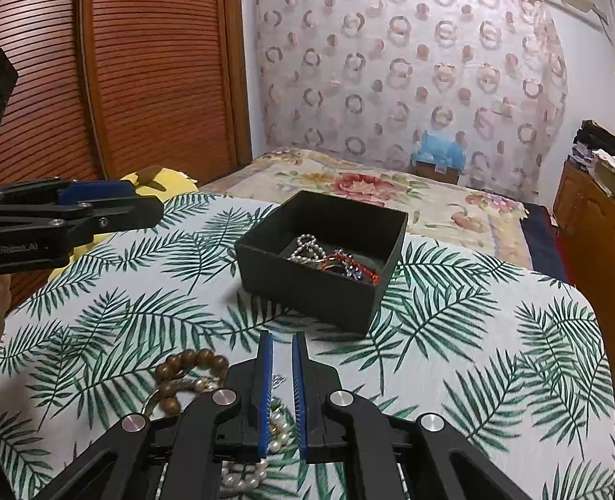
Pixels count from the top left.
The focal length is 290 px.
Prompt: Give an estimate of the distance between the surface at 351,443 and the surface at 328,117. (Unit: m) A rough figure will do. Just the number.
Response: 2.26

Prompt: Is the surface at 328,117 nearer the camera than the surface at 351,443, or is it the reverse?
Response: surface at 351,443

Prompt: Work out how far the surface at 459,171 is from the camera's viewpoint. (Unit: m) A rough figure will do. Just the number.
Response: 1.74

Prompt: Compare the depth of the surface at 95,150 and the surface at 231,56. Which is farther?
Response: surface at 231,56

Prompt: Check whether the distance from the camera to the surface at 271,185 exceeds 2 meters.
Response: No

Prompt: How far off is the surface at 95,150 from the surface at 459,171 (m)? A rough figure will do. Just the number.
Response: 2.00

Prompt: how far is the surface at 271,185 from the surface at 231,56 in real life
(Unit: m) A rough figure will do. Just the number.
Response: 0.70

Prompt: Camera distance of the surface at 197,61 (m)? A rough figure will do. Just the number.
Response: 1.00

